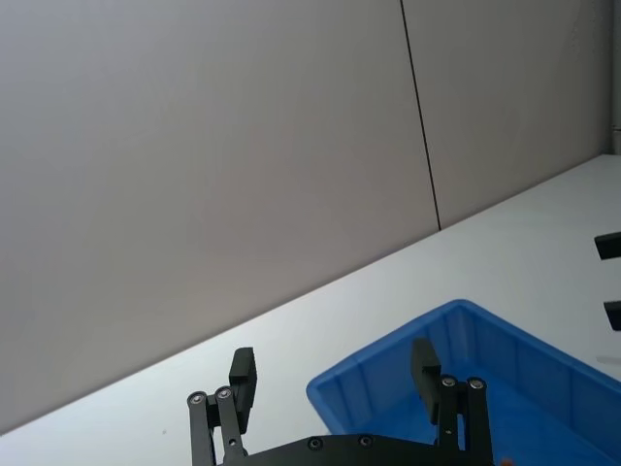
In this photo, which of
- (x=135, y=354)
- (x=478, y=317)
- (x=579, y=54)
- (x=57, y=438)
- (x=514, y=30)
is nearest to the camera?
(x=478, y=317)

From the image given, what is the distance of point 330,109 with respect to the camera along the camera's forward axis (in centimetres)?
55.7

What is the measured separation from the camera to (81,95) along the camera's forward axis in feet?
1.443

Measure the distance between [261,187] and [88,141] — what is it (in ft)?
0.726

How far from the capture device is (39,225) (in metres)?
0.454

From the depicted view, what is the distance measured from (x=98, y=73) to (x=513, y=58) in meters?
0.638

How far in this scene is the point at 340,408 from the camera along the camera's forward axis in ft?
1.097

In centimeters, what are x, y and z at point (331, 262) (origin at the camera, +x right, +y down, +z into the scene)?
(3.1, 5.7, 62.3)

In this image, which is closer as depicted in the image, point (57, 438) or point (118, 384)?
point (57, 438)

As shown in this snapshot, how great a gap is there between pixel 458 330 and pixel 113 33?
50.0 centimetres

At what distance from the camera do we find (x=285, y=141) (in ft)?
1.786

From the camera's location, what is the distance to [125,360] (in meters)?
0.531

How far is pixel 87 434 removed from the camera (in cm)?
44.4

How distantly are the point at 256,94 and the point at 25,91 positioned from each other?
0.860 feet

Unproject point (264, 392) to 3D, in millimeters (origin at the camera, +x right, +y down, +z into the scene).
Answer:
(-54, 187, 432)

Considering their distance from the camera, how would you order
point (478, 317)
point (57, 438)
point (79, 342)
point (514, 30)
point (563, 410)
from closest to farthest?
point (563, 410) < point (478, 317) < point (57, 438) < point (79, 342) < point (514, 30)

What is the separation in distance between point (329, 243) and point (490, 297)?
247mm

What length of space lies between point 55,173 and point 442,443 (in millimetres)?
489

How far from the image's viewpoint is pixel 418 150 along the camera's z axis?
632mm

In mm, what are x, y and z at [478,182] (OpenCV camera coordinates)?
(304, -82, 694)

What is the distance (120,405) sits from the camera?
1.567ft

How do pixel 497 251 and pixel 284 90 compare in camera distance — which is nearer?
pixel 284 90

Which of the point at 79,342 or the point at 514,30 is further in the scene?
the point at 514,30
